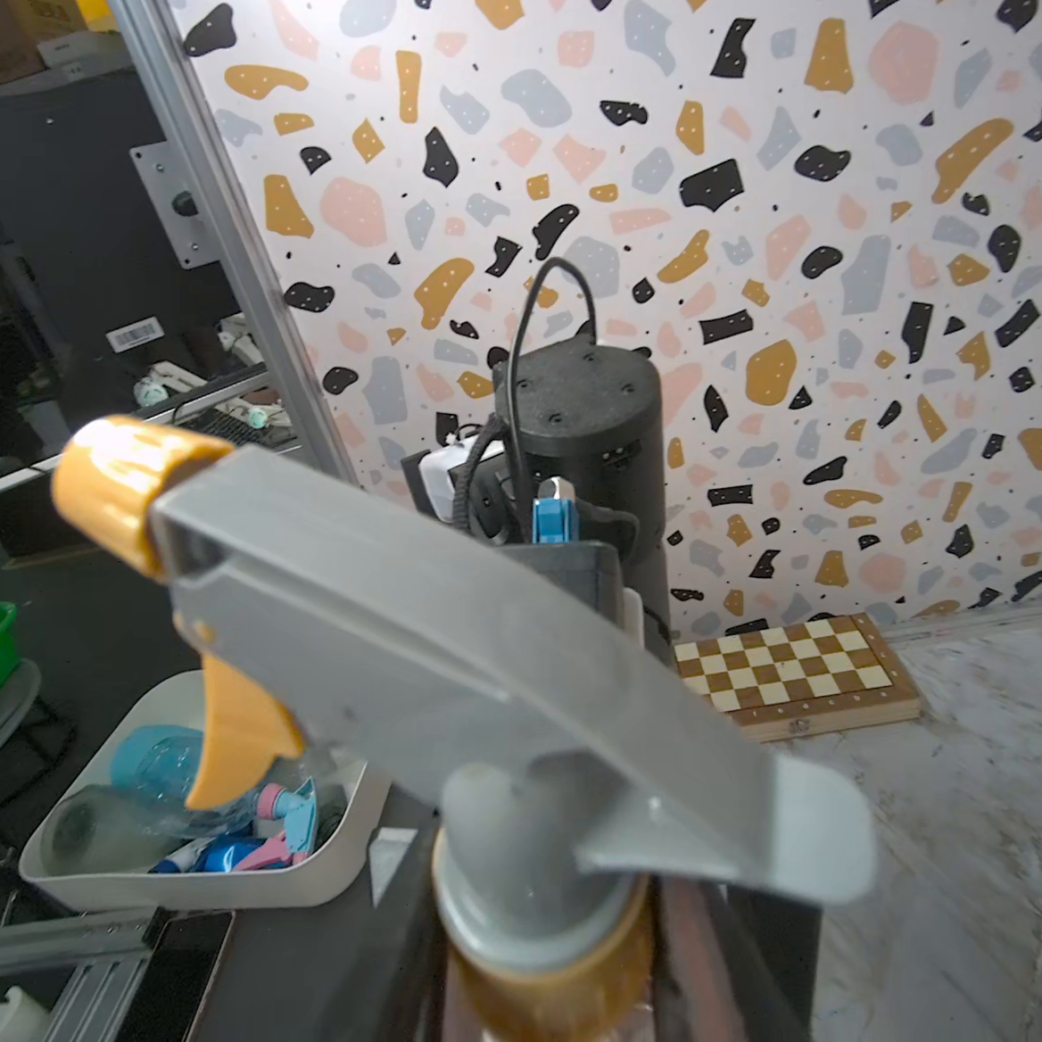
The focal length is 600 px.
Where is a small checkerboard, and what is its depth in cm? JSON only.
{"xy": [819, 675], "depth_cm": 63.9}
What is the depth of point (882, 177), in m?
0.553
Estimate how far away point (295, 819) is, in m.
0.575
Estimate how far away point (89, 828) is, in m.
0.649
